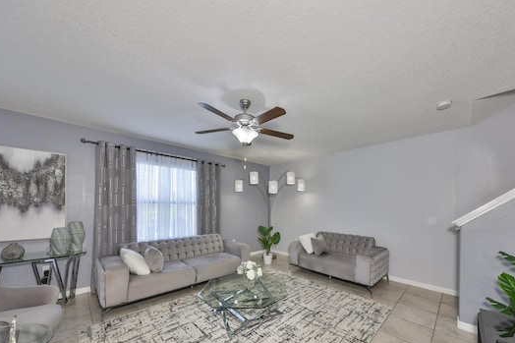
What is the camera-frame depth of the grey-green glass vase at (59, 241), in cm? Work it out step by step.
Edges: (59, 227), (59, 256)
Physical size across the view ≈ 39.5 cm
Size in pixels = 256 - 227 = 29 px
Focal length ≈ 200 px
Depth = focal length × physical size / size in pixels = 200 × 39.5 / 29 = 272.4 cm
